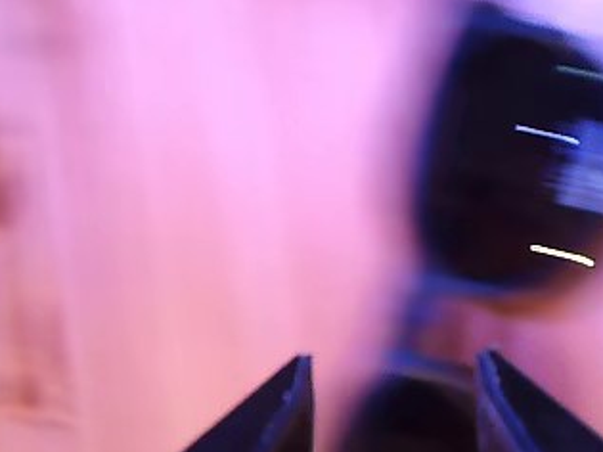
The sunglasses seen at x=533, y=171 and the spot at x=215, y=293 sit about 10.4cm from each other.
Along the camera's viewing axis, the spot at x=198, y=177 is 25.0cm out.
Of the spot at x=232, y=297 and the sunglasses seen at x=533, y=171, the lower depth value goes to the sunglasses seen at x=533, y=171.
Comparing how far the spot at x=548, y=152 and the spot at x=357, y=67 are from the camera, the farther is the spot at x=357, y=67.
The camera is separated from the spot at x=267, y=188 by 23.5cm.
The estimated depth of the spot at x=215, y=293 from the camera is 24.9cm.
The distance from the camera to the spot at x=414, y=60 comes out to 20.4cm.
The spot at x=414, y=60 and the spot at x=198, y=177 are 7.7cm apart.
